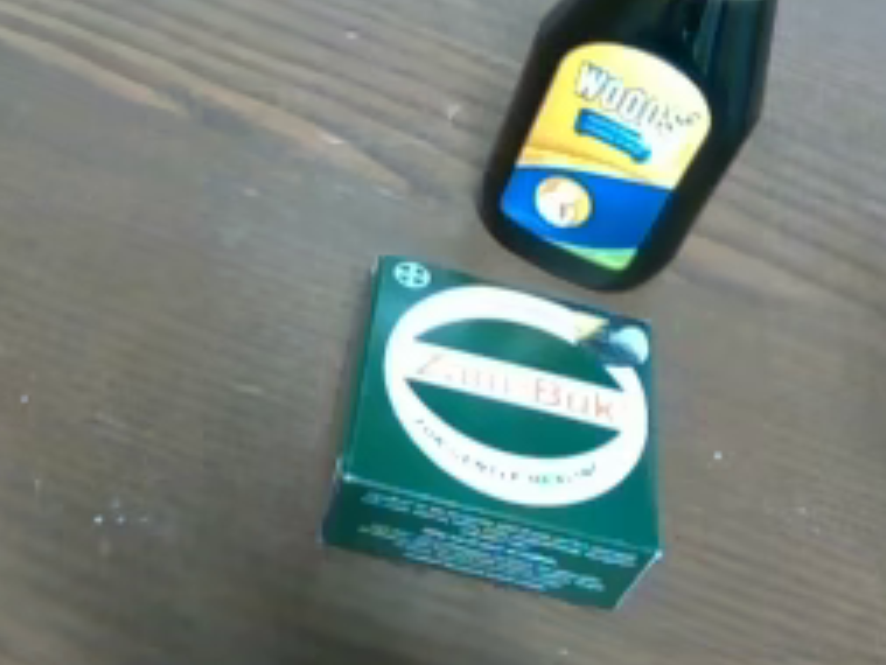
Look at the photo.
The 3D distance between the bottle at (632, 120) and the dark green ointment box at (499, 453) comes to 0.087 meters.
To grasp the dark green ointment box, the gripper must open about 0.063 meters.
